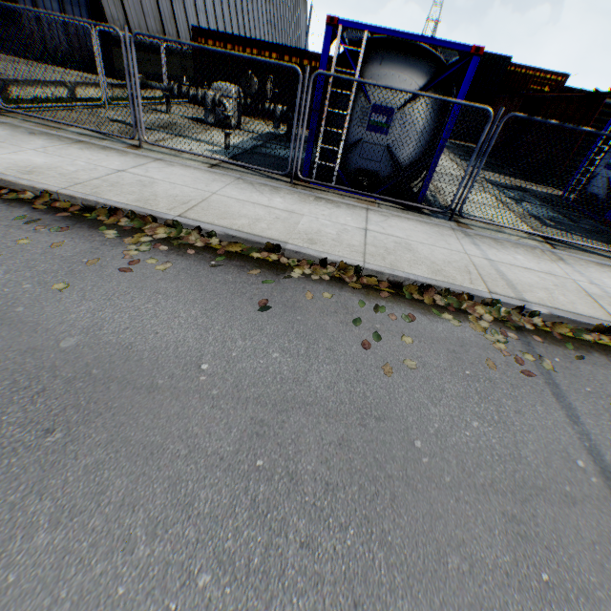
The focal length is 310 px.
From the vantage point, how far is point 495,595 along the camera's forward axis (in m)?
1.79

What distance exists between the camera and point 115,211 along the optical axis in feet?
15.3

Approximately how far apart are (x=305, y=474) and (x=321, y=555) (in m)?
0.46

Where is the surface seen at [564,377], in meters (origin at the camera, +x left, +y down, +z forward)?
(-2.98, 0.83, 3.51)

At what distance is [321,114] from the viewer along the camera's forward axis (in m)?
6.79

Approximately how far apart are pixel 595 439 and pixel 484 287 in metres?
2.28

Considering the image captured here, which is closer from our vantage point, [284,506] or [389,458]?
[284,506]

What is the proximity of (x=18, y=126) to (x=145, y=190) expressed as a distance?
476 centimetres

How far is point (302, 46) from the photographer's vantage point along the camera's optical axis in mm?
45312

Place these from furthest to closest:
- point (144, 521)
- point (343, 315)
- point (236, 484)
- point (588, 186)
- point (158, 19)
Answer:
point (158, 19)
point (588, 186)
point (343, 315)
point (236, 484)
point (144, 521)

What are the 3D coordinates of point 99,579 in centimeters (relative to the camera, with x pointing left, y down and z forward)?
(105, 140, 156)

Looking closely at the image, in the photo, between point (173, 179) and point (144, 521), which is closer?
point (144, 521)

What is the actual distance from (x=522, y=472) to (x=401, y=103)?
634 cm

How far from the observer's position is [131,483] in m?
1.92

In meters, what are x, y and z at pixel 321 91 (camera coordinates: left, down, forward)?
(-0.33, -4.47, 6.37)

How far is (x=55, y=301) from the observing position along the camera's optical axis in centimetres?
308

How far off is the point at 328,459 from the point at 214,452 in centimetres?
83

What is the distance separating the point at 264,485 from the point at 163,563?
0.66 metres

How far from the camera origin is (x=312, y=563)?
1761 mm

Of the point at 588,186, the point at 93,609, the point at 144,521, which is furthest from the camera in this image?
the point at 588,186

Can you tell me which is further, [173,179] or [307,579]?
[173,179]

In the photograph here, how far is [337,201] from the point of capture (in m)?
6.68

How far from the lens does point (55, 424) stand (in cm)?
213
